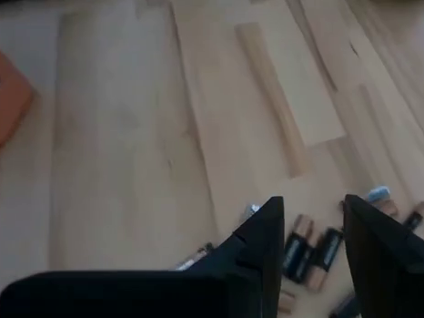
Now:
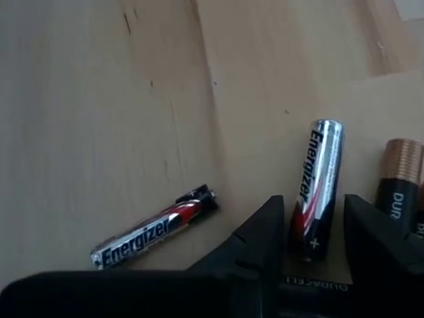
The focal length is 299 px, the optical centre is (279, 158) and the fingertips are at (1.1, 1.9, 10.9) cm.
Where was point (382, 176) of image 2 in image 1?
[293, 231]
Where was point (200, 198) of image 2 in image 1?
[208, 249]
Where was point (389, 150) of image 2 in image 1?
[298, 219]
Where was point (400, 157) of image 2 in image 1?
[299, 222]
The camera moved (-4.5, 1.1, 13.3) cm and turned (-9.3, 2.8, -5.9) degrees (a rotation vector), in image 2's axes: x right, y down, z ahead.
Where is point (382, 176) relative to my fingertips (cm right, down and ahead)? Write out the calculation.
In image 1: (293, 231)
Lens distortion: small
With the camera's turn undone = (293, 231) rotated by (9.3, -2.8, 5.9) degrees = (273, 181)
Parallax in x = 273 - 382 = -109 px
Pixels from centre = 273 - 279 = -6 px
Depth = (focal length * move right - pixels from centre * move ahead) / parallax = (299 * (-4.5) - (-6) * 13.3) / (-109) = (-1345.5 - (-79.8)) / (-109) = -1265.7 / (-109) = 11.6 cm
Right of the camera = (x - centre x) * depth / focal length = (382 - 279) * 11.6 / 299 = 4.0 cm
Down from the camera = (y - centre y) * depth / focal length = (176 - 158) * 11.6 / 299 = 0.7 cm
From the fingertips = (right, down, depth) - fingertips = (4.0, 0.7, 11.6) - (1.1, 1.9, 10.9) = (2.9, -1.2, 0.7) cm
Between the fingers? maybe
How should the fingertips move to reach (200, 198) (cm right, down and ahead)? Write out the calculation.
In image 1: (208, 249)
Lens distortion: small, but the parallax is too slight for a reliable depth
Depth ~ 10.5 cm
Right of the camera = (x - centre x) * depth / focal length = (200 - 279) * 10.5 / 299 = -2.8 cm
Down from the camera = (y - centre y) * depth / focal length = (198 - 158) * 10.5 / 299 = 1.4 cm
From the fingertips = (right, down, depth) - fingertips = (-2.8, 1.4, 10.5) - (1.1, 1.9, 10.9) = (-3.9, -0.5, -0.4) cm
Between the fingers? maybe
